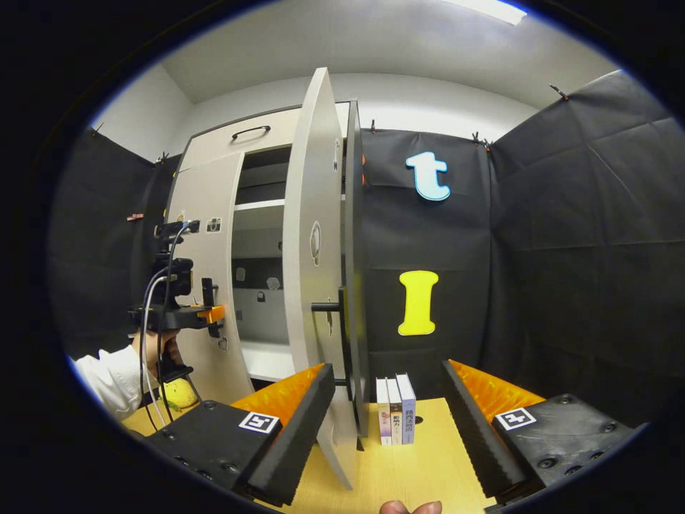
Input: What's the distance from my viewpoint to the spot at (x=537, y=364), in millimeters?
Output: 238 mm.
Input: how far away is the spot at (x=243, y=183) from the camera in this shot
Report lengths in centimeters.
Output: 33.8 cm.
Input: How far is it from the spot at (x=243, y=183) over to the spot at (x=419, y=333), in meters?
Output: 0.452 m.
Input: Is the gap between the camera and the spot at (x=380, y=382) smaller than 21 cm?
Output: No.
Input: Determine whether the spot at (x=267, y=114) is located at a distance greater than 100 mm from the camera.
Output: Yes.
